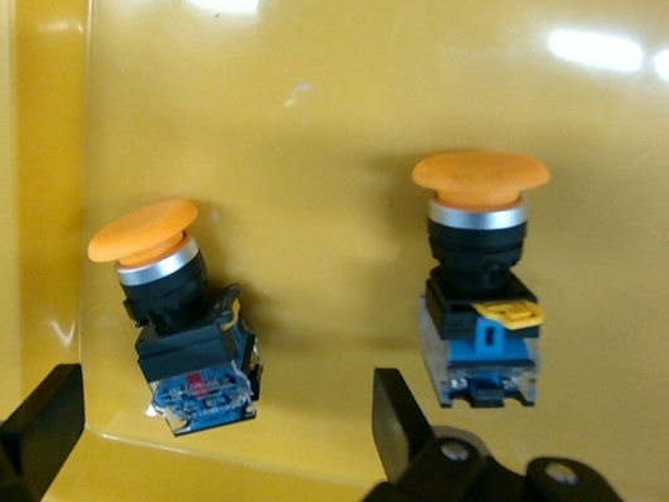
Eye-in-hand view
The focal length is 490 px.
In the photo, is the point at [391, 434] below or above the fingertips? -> In the photo, the point at [391, 434] is below the fingertips.
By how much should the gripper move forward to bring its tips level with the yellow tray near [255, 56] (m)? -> Around 0.02 m to go.
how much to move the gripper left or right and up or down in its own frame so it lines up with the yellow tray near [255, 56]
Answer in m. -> Shift 0.01 m to the right and 0.11 m up.
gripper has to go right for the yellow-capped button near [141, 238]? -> No
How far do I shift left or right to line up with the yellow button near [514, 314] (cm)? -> Estimate: 8 cm to the right.
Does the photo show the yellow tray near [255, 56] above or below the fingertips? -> In the photo, the yellow tray near [255, 56] is above the fingertips.
